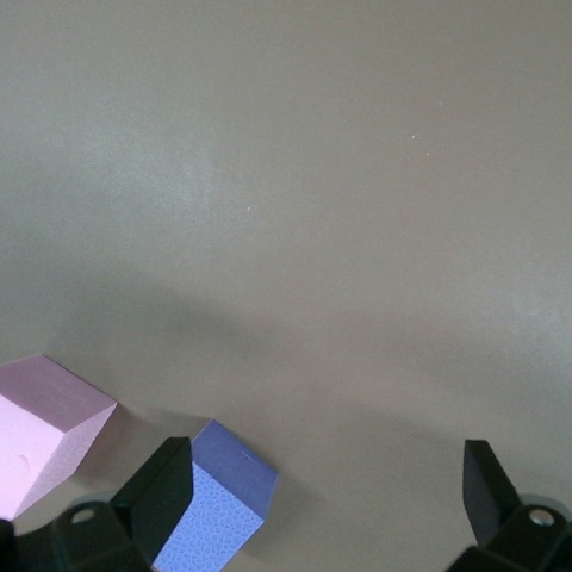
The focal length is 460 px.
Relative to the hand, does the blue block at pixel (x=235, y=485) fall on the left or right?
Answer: left
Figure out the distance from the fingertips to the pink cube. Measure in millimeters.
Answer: approx. 184 mm
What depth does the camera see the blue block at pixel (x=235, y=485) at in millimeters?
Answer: approx. 263 mm
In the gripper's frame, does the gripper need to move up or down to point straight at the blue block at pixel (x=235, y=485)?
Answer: down
